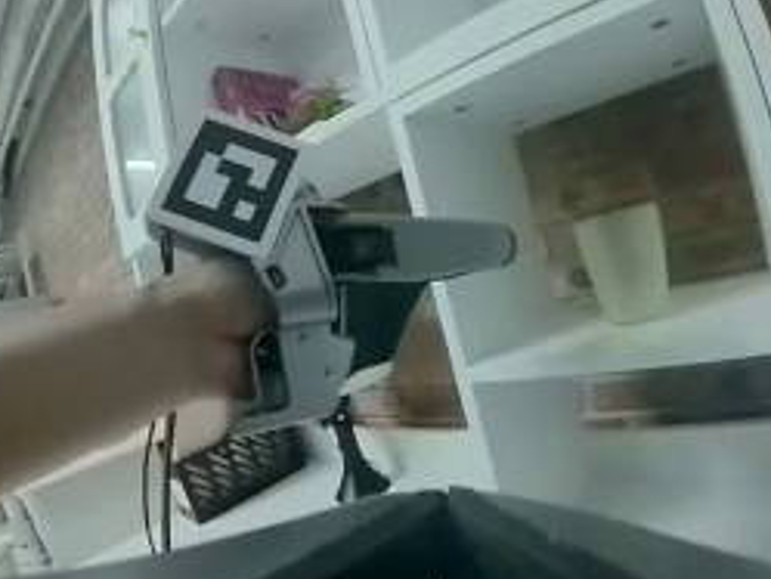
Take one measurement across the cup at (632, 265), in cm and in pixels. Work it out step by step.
Actual size: about 6.5 cm
Opposite edges: (588, 278), (662, 257)
Size in the image = sqrt((662 - 588)^2 + (278 - 257)^2) = 77 px
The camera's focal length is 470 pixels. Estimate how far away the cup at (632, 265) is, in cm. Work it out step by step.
Depth = focal length * actual size / size in the image = 470 * 6.5 / 77 = 39.7 cm
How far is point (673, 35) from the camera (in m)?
0.341
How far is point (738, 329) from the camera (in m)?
0.291
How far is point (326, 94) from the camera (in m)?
0.642
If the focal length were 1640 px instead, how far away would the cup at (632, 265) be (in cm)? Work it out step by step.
Depth = focal length * actual size / size in the image = 1640 * 6.5 / 77 = 138.4 cm
